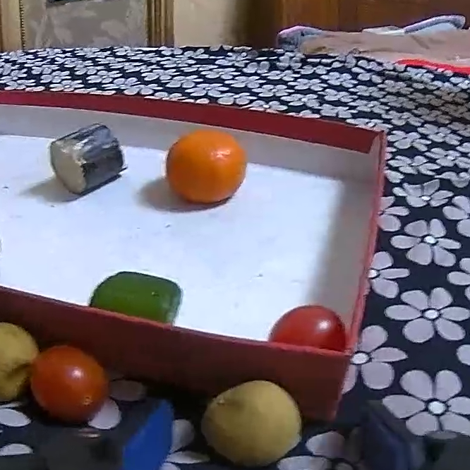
1. For a 90 millimeters opening, is the orange seen at column 205, row 168 narrow enough?
yep
2. Give me the width of the yellowish fruit seen at column 252, row 423, please. No need to be exact.
approximately 28 millimeters
3. Estimate the distance between the camera and the orange seen at column 205, row 168. No need to be exact.
approximately 264 millimeters
4. Can you estimate how far the yellowish fruit seen at column 252, row 423 is from the orange seen at column 205, row 168? No need to be exact.
approximately 156 millimeters
5. What distance is the yellowish fruit seen at column 252, row 423 from the camera at? No need to be exact.
approximately 147 millimeters
